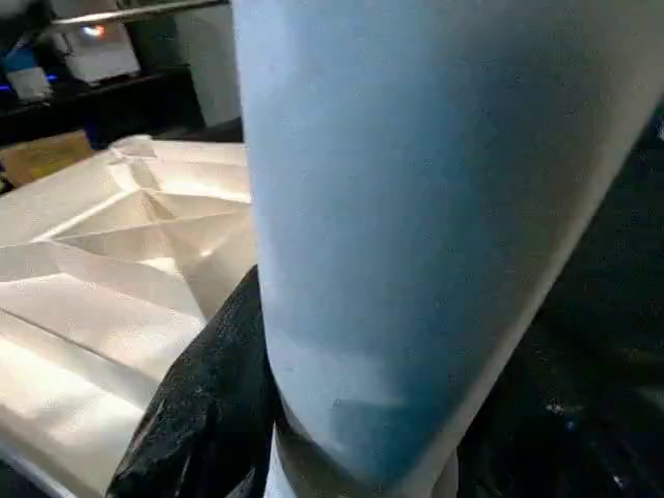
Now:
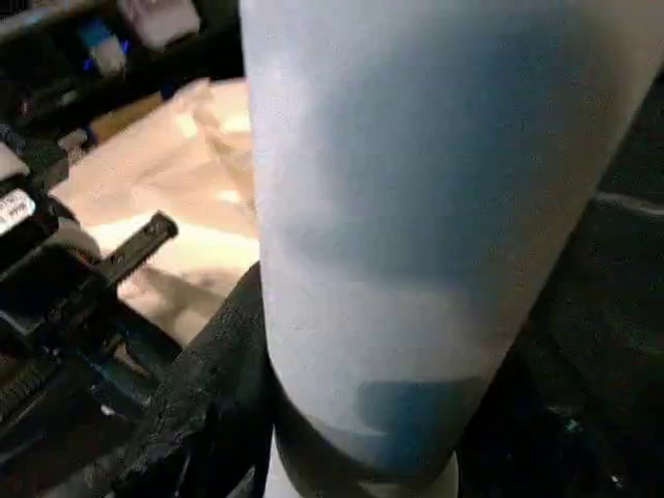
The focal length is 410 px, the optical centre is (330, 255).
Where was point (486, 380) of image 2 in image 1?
on the gripper
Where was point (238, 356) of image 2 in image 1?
on the gripper
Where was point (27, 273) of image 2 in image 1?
out of view
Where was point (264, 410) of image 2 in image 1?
on the gripper
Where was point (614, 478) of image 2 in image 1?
on the gripper
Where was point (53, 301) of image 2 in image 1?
out of view
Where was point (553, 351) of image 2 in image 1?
on the gripper
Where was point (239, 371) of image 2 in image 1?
on the gripper
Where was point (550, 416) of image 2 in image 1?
on the gripper
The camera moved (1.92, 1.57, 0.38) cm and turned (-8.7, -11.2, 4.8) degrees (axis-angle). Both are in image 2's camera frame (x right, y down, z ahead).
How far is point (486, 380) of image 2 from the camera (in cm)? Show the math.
In image 1: it moves with the camera, so can't triangulate
Depth by eye ≈ 6.5 cm
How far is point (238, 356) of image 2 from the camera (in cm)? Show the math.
In image 1: it moves with the camera, so can't triangulate
Depth by eye ≈ 6.9 cm
